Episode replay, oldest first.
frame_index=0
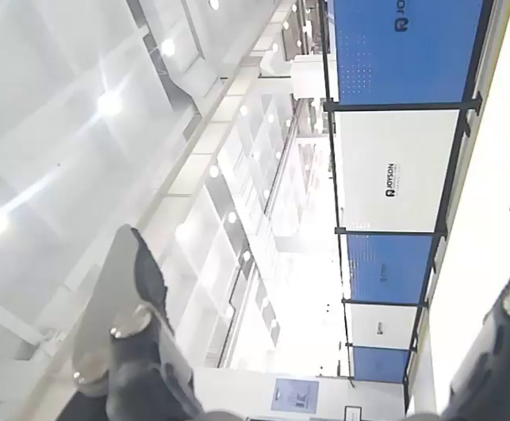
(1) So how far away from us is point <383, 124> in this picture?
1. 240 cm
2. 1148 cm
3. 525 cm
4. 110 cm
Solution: 1
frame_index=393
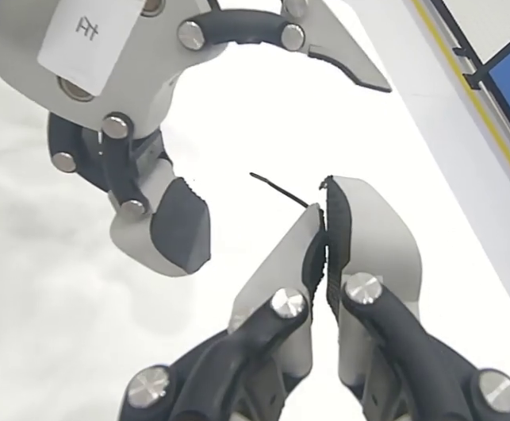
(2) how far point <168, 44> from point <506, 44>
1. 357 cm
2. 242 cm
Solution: 2
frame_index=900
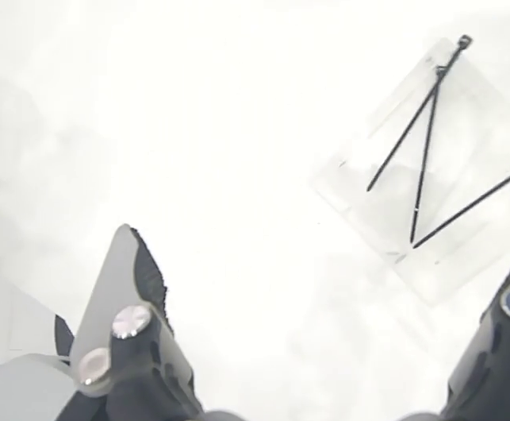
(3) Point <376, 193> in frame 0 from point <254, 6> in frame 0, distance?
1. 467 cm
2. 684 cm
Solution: 2
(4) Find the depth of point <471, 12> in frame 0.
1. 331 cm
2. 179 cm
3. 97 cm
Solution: 2
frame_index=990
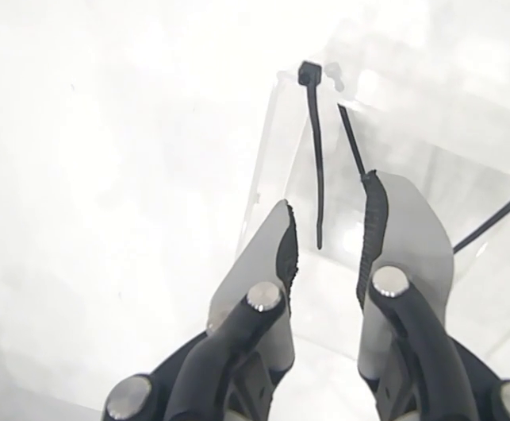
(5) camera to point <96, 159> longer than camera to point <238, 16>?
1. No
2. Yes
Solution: 2
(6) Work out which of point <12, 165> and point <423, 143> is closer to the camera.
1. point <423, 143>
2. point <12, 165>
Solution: 1
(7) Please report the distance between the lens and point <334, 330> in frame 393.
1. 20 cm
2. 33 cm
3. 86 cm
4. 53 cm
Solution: 2
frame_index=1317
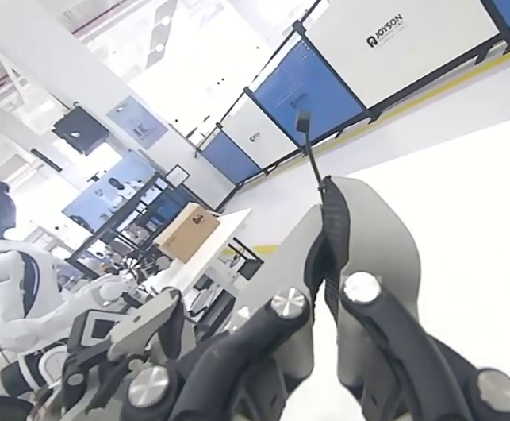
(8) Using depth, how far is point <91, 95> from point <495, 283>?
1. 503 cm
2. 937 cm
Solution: 1
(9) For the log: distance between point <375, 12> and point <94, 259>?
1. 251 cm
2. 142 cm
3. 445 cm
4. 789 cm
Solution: 1
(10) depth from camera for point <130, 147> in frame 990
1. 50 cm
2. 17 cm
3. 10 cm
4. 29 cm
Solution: 2
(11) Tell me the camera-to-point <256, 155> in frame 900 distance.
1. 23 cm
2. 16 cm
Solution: 1
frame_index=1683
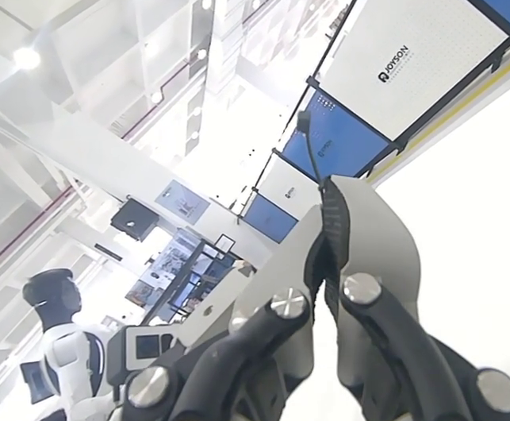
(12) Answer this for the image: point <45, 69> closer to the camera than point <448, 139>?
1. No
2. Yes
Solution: 1
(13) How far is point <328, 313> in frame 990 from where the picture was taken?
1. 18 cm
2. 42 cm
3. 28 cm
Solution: 1
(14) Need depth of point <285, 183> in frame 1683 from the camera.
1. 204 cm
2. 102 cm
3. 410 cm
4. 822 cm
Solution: 3
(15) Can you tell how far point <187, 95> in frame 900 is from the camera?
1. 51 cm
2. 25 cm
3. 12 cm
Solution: 2
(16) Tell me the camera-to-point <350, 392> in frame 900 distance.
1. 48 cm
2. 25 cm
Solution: 2
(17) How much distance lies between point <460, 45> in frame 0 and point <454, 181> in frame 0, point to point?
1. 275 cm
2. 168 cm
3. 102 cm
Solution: 3
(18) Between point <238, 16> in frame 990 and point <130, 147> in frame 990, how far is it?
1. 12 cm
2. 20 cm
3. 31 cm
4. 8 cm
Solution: 4
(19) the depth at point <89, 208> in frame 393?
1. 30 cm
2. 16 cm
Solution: 1
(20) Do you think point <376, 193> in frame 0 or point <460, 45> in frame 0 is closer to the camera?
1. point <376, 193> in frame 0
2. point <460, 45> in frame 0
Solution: 2
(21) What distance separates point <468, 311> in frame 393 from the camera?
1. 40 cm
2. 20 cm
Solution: 1
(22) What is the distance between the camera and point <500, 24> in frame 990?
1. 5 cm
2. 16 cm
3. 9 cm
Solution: 3
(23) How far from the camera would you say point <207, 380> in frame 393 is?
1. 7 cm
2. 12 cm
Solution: 1
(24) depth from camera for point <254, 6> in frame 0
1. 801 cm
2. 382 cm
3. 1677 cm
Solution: 1
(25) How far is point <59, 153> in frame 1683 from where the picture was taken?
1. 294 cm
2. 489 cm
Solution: 2
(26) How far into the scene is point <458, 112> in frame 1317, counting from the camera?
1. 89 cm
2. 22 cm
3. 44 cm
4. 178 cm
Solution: 4
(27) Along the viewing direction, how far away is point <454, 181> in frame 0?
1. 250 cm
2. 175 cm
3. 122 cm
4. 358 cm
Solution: 1
